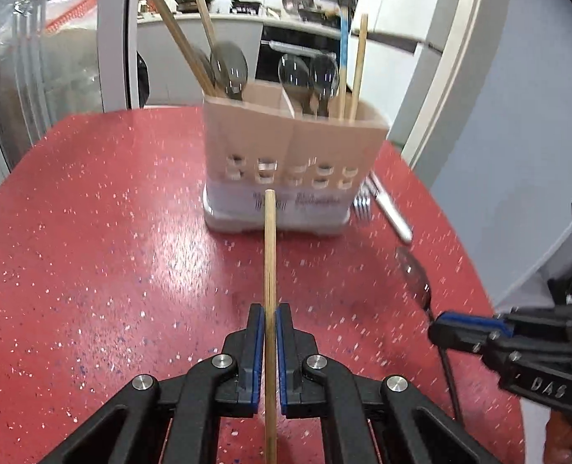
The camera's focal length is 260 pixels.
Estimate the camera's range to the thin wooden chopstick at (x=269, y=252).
13.5 cm from the camera.
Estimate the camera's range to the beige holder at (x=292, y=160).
20.2 cm from the camera.
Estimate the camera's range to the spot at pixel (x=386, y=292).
23.8 cm from the camera.
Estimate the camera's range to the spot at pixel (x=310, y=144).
19.1 cm from the camera.
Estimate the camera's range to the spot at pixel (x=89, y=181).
26.4 cm from the camera.
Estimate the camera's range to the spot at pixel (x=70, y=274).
17.7 cm from the camera.
